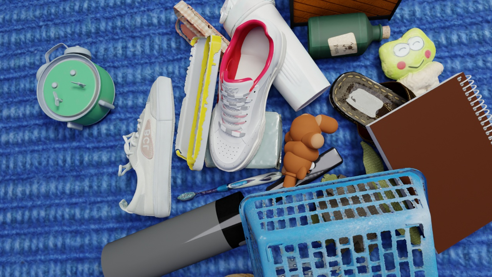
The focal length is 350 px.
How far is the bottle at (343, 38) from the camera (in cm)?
59.0
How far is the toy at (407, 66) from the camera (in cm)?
57.8
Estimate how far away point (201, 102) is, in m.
0.554
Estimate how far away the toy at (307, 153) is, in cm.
57.0
